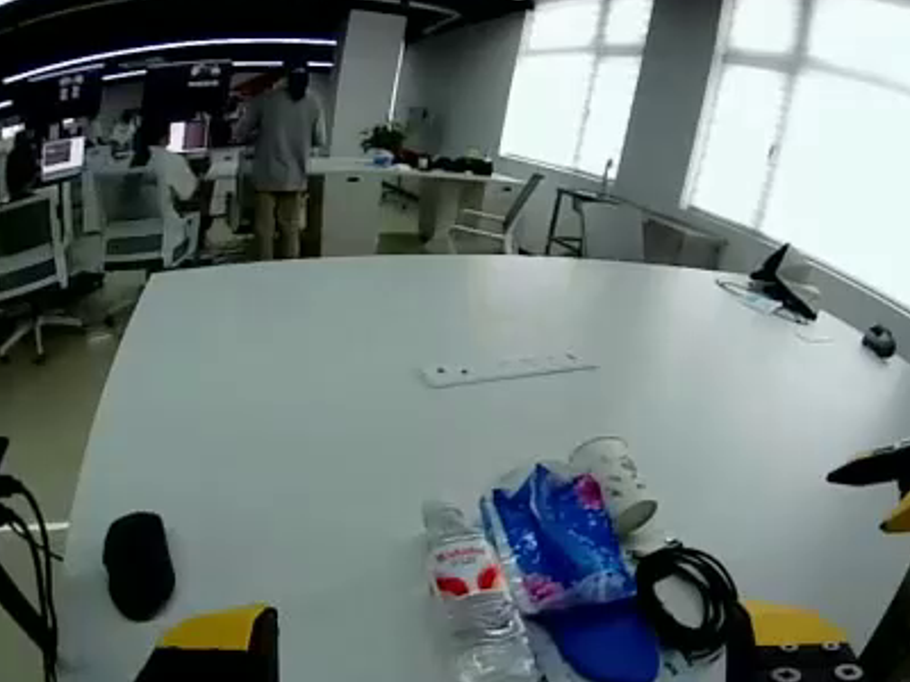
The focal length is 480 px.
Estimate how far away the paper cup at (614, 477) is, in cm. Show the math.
Real size ≈ 9.5 cm
Edges: (590, 441), (644, 522)
Size in pixels = √((644 − 590)² + (522 − 441)²) = 97 px
Distance = focal length × real size / size in pixels = 480 × 9.5 / 97 = 47.0 cm
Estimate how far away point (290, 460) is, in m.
0.46
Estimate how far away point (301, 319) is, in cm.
73.9
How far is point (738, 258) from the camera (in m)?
2.56
